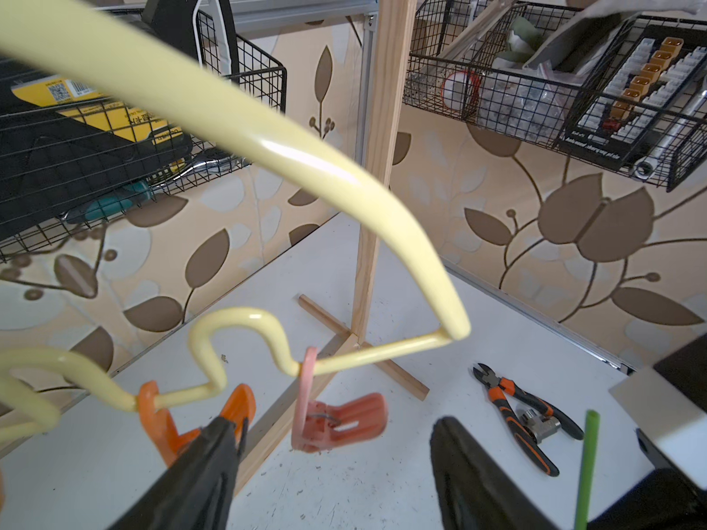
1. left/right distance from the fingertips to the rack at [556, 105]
Approximately 0.245 m to the right.
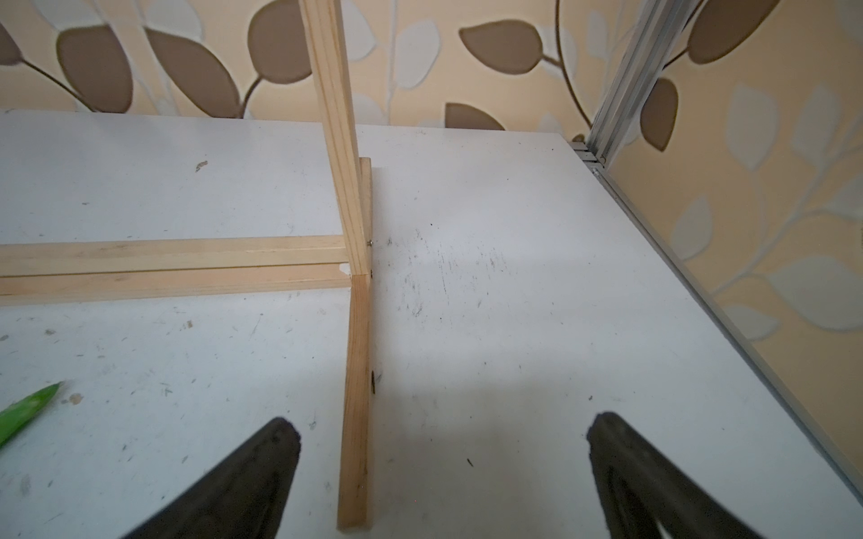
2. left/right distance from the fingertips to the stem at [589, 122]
Approximately 0.204 m to the right.
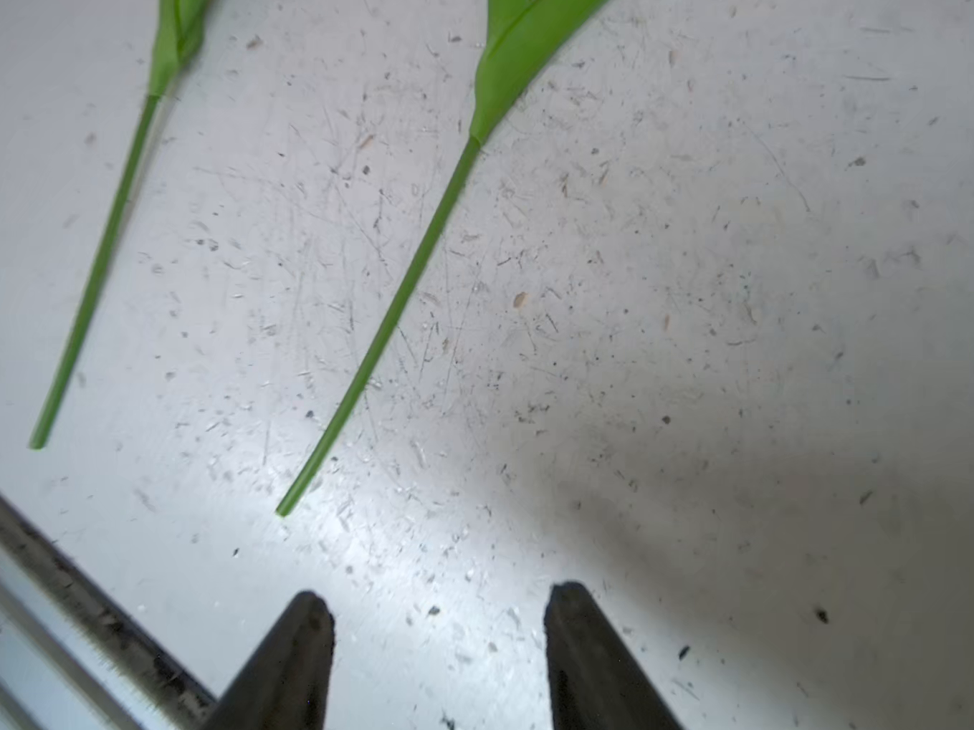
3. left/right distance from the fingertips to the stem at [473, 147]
Approximately 0.016 m to the right.
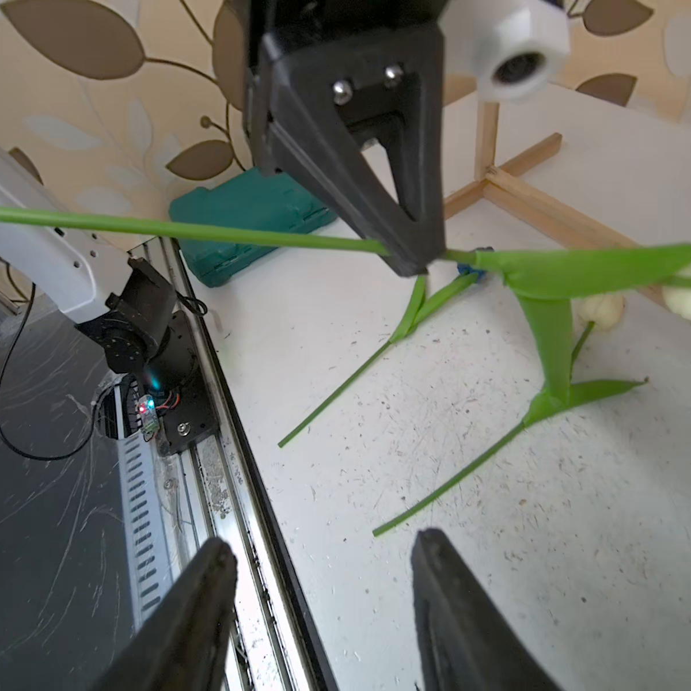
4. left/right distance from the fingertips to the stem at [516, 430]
Approximately 0.180 m to the right.
